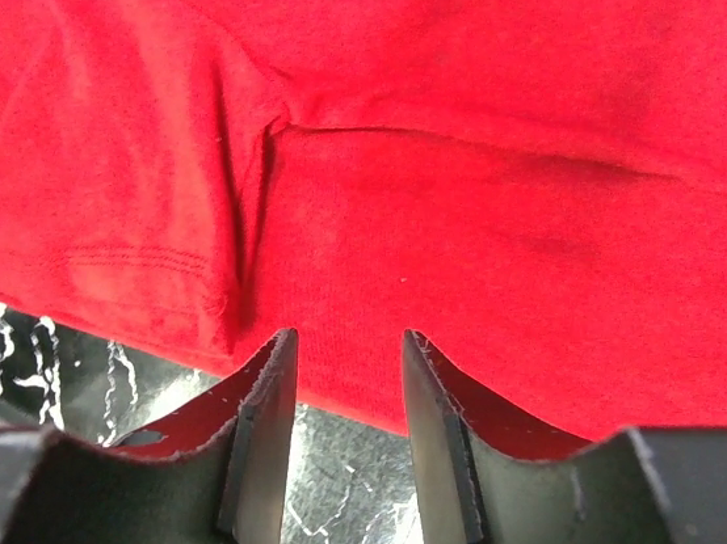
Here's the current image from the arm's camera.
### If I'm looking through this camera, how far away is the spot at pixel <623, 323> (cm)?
16.6

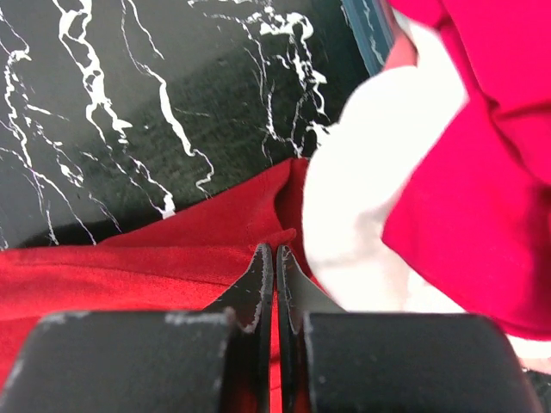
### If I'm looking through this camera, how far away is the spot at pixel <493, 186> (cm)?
9.2

